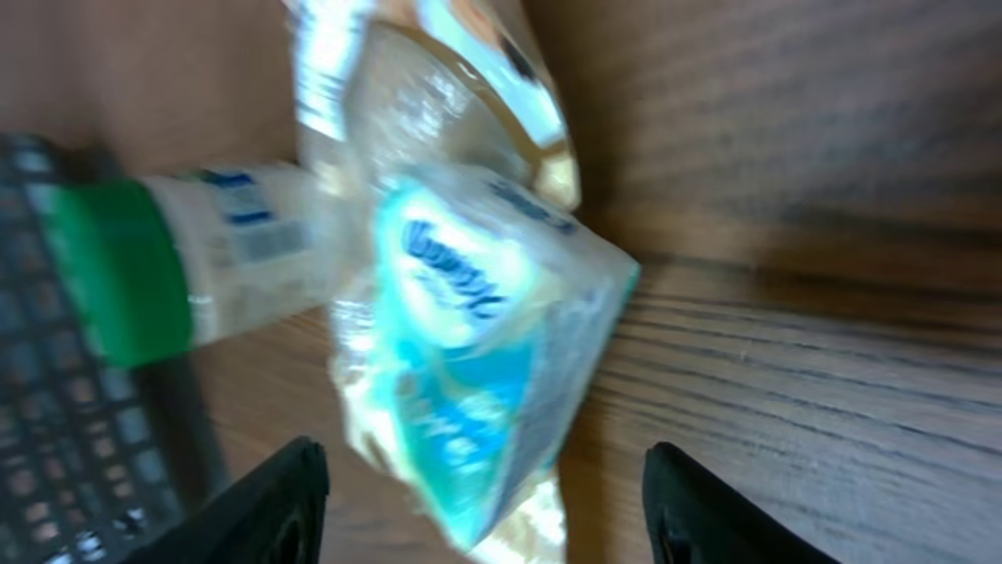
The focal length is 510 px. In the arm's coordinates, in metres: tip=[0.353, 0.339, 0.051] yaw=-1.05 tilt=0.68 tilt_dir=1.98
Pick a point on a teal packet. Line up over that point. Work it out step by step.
Teal packet: pixel (472, 345)
Going straight down, the gripper lands at: (528, 437)
Error right in the image: about -0.011 m
Error up in the image: about 0.020 m
Image right, in the arm's axes = (cos(yaw), sin(yaw)) = (cos(-1.05), sin(-1.05)) = (0.498, -0.867)
Image up, in the arm's axes = (-sin(yaw), cos(yaw)) = (0.867, 0.498)
Move = error right * image right + error up * image up = -0.011 * (0.498, -0.867) + 0.020 * (0.867, 0.498) = (0.012, 0.019) m
Target = tip + move = (0.353, 0.339) + (0.012, 0.019) = (0.365, 0.358) m
Length of the move = sqrt(0.012^2 + 0.019^2) = 0.022 m
Lined up to begin with (within 0.02 m)? 0.022 >= 0.02, so no
